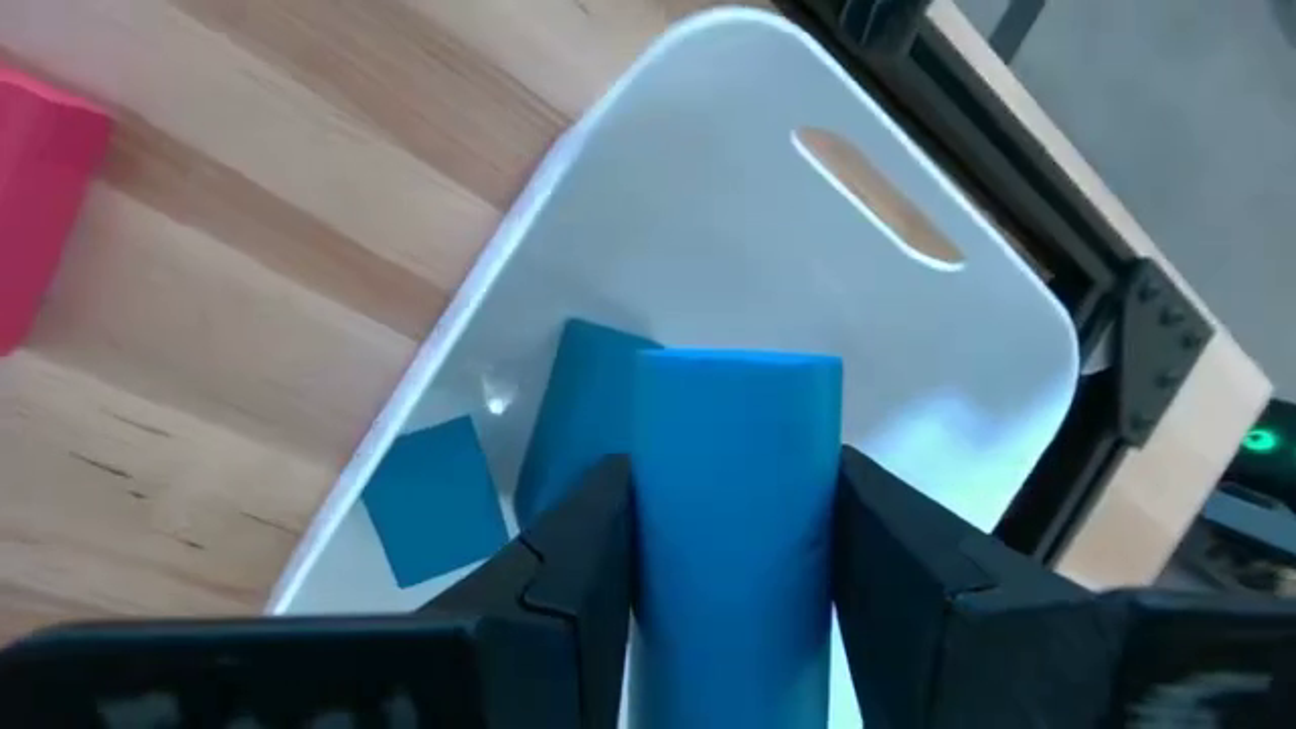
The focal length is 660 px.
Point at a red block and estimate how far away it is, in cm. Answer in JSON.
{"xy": [55, 128], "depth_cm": 14.0}
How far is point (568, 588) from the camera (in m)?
0.065
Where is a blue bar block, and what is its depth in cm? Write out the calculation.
Pixel: (430, 497)
Endpoints: (373, 523), (491, 479)
Size in pixels = √((491 − 373)² + (523 − 479)²) = 126 px
True size ≈ 3.1 cm
Distance from the camera = focal length × true size / size in pixels = 660 × 3.1 / 126 = 16.2 cm
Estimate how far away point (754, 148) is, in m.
0.161
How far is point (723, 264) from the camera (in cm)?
21.4
